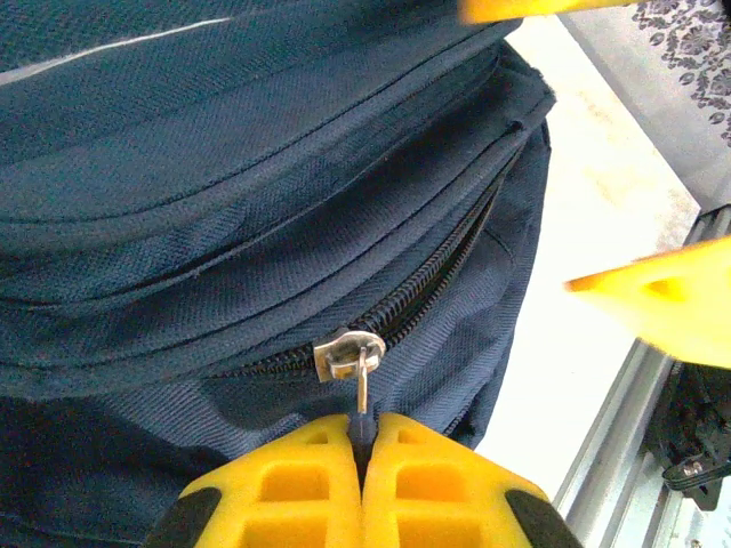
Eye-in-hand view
Pixel (x=562, y=499) appears at a camera distance of 26.9 centimetres.
Of pixel (x=522, y=416) and pixel (x=712, y=480), the more remote from the camera is pixel (x=712, y=480).
Looking through the camera, pixel (x=312, y=427) is about 8.5 centimetres away.
Along the camera's viewing axis, pixel (x=613, y=273) is 8.3 centimetres out.
The distance between the lens and pixel (x=583, y=40) is 58.2 centimetres.
Along the camera's viewing axis, pixel (x=593, y=230) is 39.3 centimetres out.
